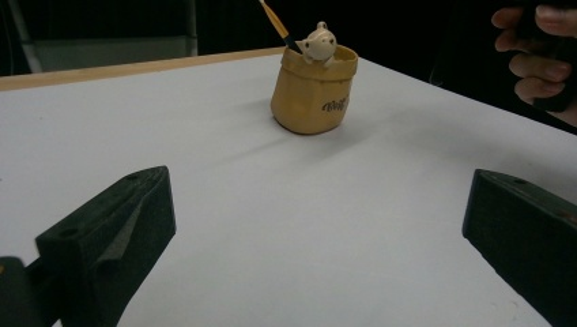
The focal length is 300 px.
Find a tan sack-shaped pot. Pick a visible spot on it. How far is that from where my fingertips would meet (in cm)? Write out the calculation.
Where the fingertips would meet: at (313, 183), depth ~ 11.4 cm
Tan sack-shaped pot: at (310, 96), depth ~ 28.6 cm
Forward = object depth - fingertip depth = 28.6 - 11.4 = 17.2 cm
Right of the fingertips ~ 1.2 cm
Down from the fingertips ~ -7.3 cm
Distance = sqrt(forward**2 + right**2 + down**2) = sqrt(17.2**2 + 1.2**2 + (-7.3)**2) = 18.7 cm
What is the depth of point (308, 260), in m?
0.18
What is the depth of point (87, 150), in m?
0.24
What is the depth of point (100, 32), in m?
1.44
